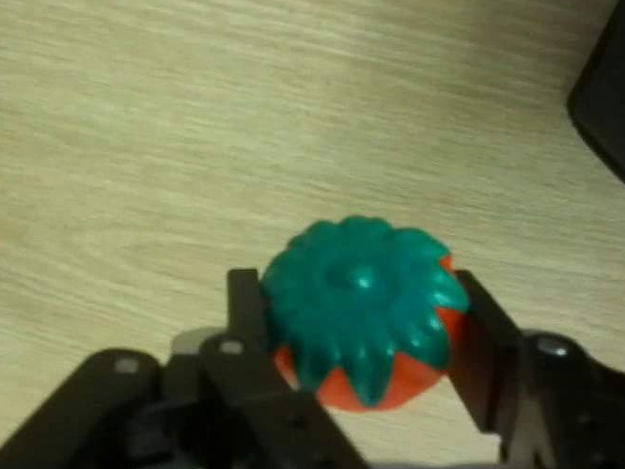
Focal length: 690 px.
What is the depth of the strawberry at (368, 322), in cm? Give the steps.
Real span ≈ 4.3 cm
Edge pixels: (355, 216), (380, 410)
Apparent span = sqrt((380 - 355)^2 + (410 - 216)^2) = 196 px
Depth = focal length * real span / apparent span = 690 * 4.3 / 196 = 15.1 cm
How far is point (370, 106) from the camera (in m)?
0.266
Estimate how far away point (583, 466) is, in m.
0.087
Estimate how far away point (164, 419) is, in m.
0.115
